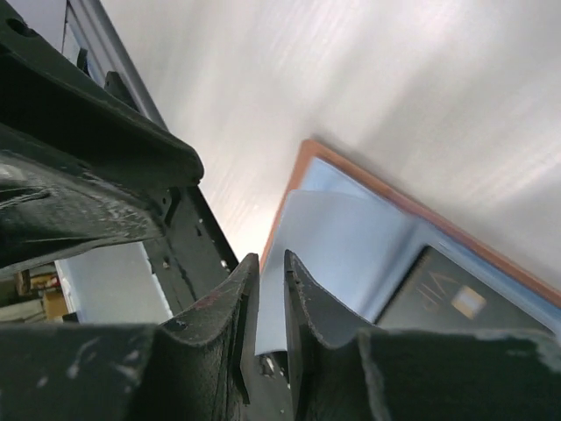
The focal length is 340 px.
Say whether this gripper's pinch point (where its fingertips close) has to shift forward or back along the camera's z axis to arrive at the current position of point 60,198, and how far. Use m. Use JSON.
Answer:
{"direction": "back", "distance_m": 0.044}

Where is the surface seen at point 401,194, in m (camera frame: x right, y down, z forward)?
(0.057, -0.009, 0.160)

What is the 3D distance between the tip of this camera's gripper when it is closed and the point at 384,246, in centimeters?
5.4

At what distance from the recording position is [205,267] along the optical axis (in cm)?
29.5

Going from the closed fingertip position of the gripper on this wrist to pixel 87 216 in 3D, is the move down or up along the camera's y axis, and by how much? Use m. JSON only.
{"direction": "up", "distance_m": 0.019}

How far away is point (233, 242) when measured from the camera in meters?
0.265

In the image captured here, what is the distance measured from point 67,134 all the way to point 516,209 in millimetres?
172

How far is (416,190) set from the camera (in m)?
0.155

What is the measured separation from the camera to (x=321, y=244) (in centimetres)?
18.9

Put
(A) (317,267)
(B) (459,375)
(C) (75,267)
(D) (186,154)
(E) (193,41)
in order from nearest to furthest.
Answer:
(B) (459,375)
(D) (186,154)
(A) (317,267)
(E) (193,41)
(C) (75,267)

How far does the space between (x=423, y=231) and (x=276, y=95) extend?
0.122 meters

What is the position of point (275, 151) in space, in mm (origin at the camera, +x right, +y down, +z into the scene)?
(-3, -39, 218)

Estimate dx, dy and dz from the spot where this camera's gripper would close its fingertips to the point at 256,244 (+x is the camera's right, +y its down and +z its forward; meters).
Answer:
(-0.013, 0.002, 0.095)

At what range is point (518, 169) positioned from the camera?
126 millimetres

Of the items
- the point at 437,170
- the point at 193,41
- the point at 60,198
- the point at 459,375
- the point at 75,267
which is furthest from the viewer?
the point at 75,267

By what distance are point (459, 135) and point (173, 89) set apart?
0.250m

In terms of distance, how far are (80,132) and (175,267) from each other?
8.57 inches

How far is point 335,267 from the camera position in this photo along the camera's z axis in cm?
18.4

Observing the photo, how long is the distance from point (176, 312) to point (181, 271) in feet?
0.152

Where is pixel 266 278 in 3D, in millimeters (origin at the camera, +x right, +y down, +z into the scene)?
(-9, 43, 227)

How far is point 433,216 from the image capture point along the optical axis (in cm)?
14.9

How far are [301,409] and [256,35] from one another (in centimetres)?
21.5

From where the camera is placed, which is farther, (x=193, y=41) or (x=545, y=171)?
(x=193, y=41)

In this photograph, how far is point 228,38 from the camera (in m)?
0.240

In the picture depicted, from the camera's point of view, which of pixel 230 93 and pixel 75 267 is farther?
pixel 75 267

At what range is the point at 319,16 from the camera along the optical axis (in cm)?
18.2
